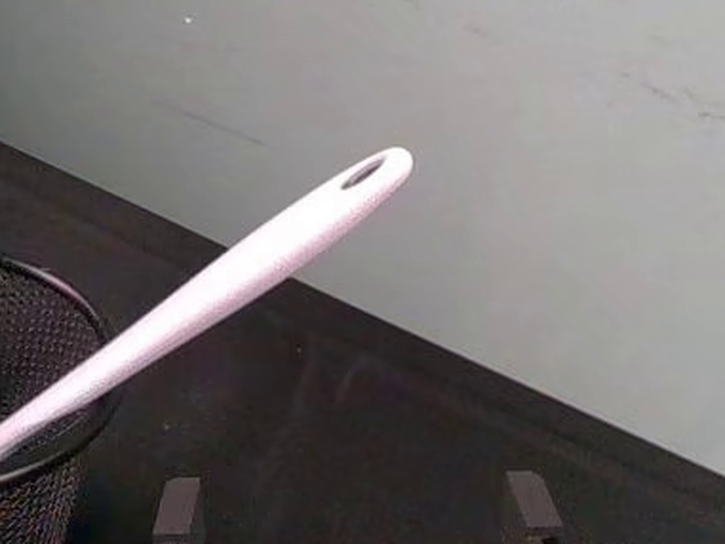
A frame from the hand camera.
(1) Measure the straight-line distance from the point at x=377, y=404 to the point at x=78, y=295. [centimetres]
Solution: 20.1 cm.
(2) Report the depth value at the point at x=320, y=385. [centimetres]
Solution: 37.3 cm.
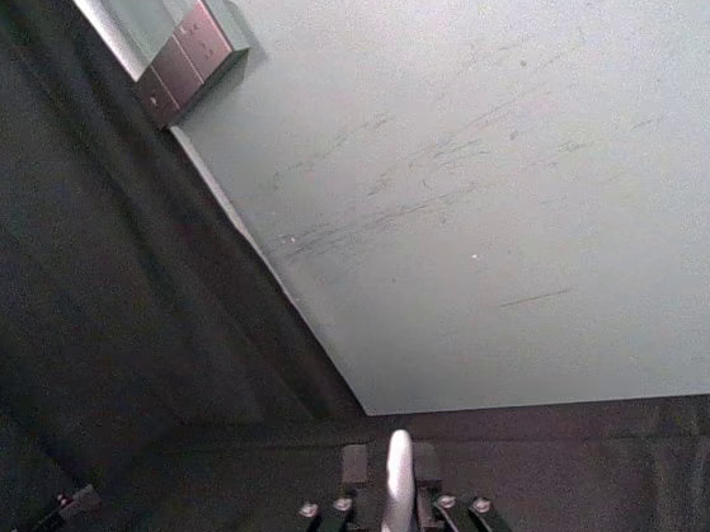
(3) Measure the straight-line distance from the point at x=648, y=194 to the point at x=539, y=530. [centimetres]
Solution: 43.6 cm.
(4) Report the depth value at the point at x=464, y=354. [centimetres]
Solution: 86.0 cm.
